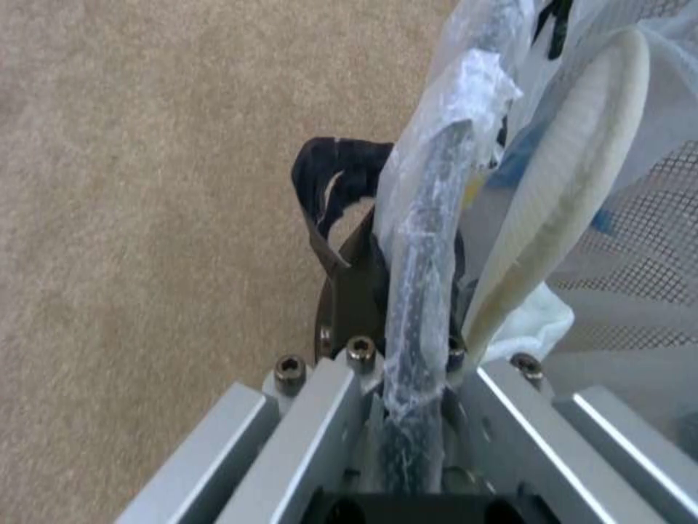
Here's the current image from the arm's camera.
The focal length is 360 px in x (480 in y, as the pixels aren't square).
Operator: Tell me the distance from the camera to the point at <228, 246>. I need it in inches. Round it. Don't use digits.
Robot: fifteen inches
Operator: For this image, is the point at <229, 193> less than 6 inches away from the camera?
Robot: no
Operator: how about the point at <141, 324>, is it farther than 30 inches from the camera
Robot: no
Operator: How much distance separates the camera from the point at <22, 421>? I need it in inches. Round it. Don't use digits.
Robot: twelve inches
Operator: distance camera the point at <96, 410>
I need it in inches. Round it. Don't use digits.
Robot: twelve inches
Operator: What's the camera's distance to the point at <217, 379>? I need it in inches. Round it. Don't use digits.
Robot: fourteen inches
